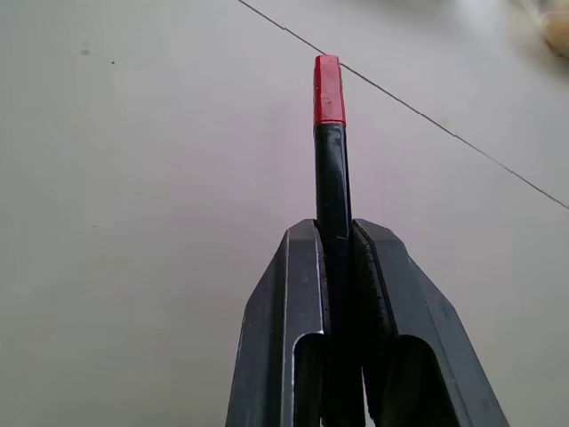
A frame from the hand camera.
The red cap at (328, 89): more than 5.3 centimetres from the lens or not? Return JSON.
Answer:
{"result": true}
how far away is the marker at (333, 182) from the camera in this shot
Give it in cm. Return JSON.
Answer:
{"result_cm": 9.4}
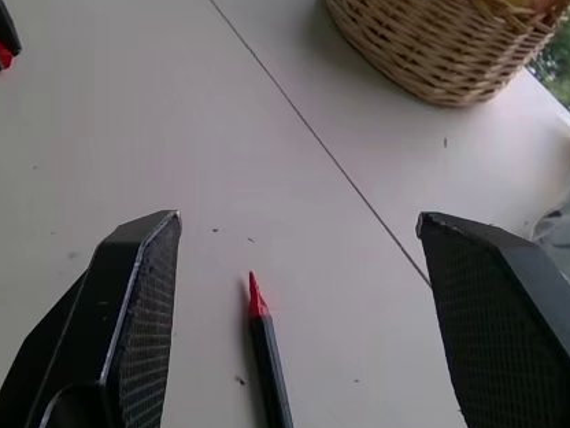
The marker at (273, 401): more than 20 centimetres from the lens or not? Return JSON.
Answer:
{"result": true}
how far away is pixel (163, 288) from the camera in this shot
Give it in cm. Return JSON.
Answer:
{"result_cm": 8.4}
